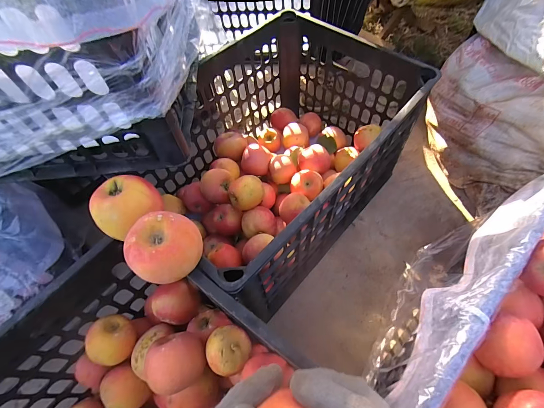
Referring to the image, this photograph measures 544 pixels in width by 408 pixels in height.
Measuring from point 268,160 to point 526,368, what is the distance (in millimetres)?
488

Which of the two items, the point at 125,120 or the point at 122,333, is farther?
the point at 122,333

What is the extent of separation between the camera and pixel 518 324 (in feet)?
0.890

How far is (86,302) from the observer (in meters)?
0.359

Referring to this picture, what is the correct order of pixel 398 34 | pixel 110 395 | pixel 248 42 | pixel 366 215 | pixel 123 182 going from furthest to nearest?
pixel 398 34 → pixel 366 215 → pixel 248 42 → pixel 110 395 → pixel 123 182

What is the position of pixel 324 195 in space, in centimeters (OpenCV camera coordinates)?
(6.6, -1.1, 35.2)

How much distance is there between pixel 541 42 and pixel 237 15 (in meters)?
0.544

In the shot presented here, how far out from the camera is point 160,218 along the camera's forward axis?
27.5 centimetres

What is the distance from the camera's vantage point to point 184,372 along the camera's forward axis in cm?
31.3

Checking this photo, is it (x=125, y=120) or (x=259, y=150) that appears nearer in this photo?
(x=125, y=120)

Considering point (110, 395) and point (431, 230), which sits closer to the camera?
point (110, 395)

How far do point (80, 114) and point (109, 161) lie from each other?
7.8cm

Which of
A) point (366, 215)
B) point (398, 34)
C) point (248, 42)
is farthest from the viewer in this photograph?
point (398, 34)

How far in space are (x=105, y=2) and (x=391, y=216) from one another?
0.602 meters

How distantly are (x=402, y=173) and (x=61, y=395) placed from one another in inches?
29.87

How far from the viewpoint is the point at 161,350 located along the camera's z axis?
1.030 ft

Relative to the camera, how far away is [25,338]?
31.4 centimetres

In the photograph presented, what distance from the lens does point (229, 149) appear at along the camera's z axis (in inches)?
23.96

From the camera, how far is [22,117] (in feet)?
1.018

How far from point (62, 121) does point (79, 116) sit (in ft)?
0.066

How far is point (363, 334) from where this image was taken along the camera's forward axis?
51.6 cm

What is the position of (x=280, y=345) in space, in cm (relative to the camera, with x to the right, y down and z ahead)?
(0.8, 13.4, 26.7)

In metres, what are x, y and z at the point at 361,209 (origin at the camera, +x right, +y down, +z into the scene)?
(0.204, 0.012, 0.641)
